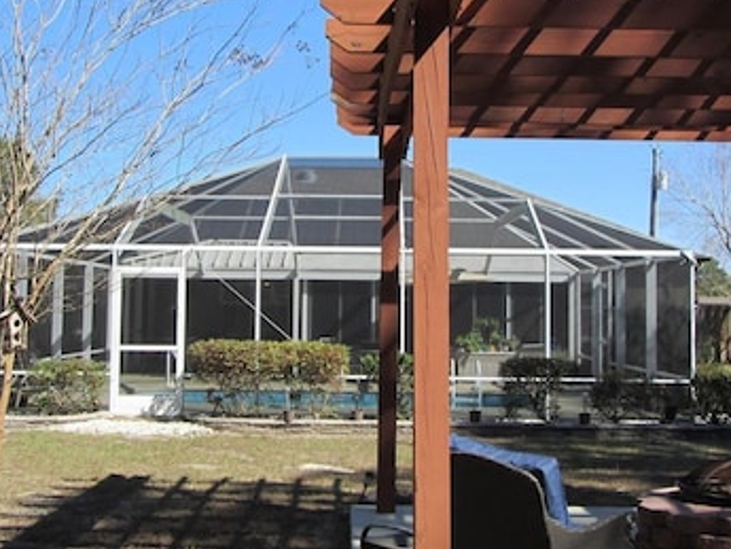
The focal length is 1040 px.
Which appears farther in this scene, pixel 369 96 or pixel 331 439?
pixel 331 439

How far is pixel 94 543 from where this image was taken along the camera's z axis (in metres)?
6.68

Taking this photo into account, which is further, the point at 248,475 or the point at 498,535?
the point at 248,475

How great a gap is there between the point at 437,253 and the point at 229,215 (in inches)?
477

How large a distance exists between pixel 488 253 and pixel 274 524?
301 inches

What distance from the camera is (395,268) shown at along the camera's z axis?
669 centimetres

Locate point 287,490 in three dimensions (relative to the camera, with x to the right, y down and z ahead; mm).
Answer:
(-658, 1811, 8753)

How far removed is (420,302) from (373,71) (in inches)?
82.4

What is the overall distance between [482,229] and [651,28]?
11167 millimetres

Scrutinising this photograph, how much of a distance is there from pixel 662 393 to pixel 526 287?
693cm

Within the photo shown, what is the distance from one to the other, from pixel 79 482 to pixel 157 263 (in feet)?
22.2

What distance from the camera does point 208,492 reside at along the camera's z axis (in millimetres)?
8615

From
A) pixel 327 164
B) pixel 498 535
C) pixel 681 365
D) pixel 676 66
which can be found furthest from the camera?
pixel 327 164

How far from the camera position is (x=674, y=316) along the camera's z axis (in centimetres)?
1482

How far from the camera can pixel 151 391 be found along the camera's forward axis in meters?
14.4

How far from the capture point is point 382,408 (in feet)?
21.9

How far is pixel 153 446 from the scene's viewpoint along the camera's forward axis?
11377 millimetres

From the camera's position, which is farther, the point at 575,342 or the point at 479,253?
the point at 575,342

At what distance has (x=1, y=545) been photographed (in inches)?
257

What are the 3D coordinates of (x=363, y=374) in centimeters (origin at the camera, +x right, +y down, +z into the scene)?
(-3, 141, 1472)

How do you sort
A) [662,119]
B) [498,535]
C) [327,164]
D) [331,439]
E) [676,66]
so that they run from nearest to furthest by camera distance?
[498,535]
[676,66]
[662,119]
[331,439]
[327,164]

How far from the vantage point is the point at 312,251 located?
14.5 metres

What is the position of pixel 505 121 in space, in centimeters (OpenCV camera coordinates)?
(94, -102, 692)
